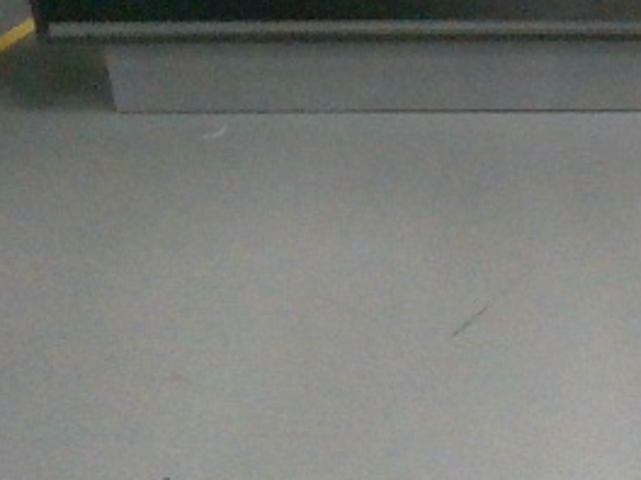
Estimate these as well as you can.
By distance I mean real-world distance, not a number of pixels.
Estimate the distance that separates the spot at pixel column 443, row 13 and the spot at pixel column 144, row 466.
1.0m.

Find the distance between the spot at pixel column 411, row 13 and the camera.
1.8m.

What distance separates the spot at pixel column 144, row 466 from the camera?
1.1m.

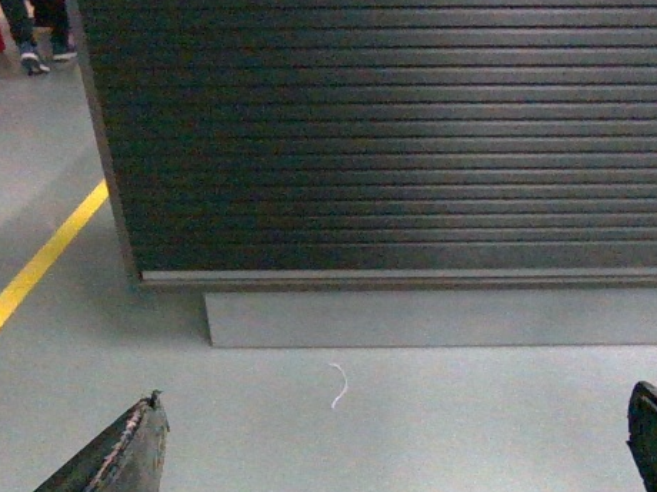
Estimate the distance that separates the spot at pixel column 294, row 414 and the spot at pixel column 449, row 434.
0.3m.

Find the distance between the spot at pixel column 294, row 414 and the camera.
1.0m.

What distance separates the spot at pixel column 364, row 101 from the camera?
0.7m.

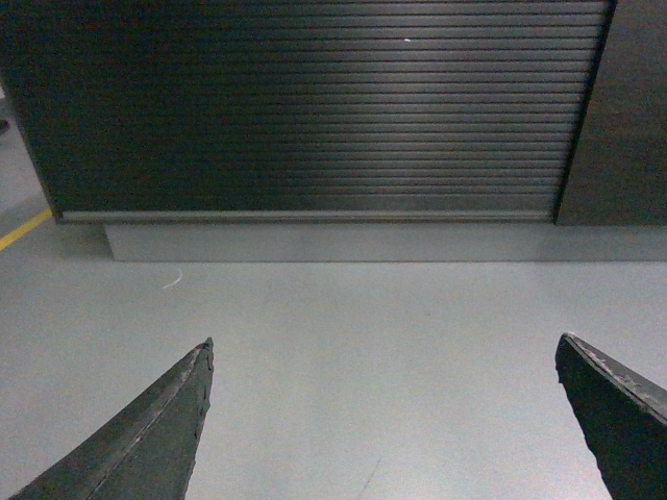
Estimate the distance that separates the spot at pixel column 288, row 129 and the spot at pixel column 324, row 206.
0.2m.

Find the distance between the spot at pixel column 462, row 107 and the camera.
1.0m.

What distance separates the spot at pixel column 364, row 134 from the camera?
1.0m.

